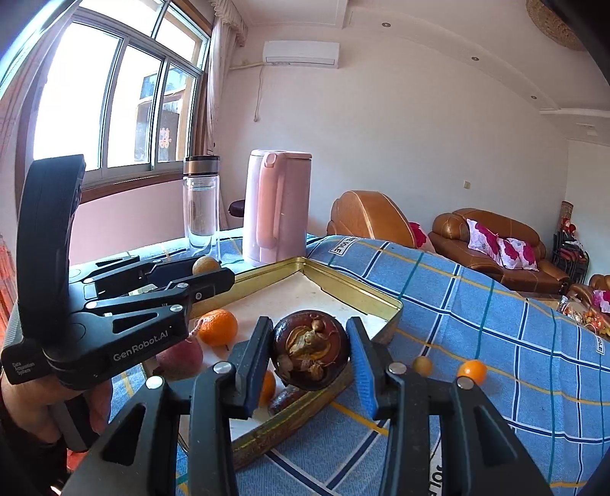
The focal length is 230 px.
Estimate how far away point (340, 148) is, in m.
2.244
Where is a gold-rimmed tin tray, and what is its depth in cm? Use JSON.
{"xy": [354, 293], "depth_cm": 33.8}
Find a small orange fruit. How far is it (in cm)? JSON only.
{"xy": [217, 327], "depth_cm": 22.8}
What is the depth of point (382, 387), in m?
0.068
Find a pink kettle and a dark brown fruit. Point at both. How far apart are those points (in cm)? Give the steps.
Pink kettle: at (276, 210), depth ~ 37.5 cm
Dark brown fruit: at (310, 350), depth ~ 9.8 cm
Offset across the image ~ 13.4 cm
Depth offset = 37.5 - 9.8 = 27.7 cm
Distance = sqrt(offset across the image**2 + depth offset**2) = sqrt(13.4**2 + 27.7**2) = 30.8 cm
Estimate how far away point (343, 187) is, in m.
2.413
